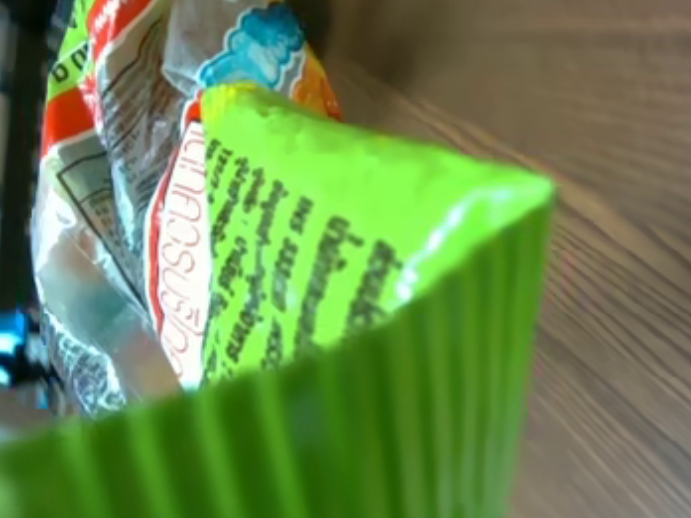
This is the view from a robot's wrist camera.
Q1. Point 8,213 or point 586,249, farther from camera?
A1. Point 8,213.

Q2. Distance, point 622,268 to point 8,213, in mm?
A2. 476 millimetres.

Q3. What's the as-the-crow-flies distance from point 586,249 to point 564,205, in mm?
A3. 27 millimetres.

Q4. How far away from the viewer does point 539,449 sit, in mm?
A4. 342 millimetres.

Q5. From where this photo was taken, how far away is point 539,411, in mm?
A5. 343 millimetres.

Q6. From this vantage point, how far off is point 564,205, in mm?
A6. 337 millimetres.

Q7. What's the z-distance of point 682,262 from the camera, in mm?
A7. 278 millimetres.

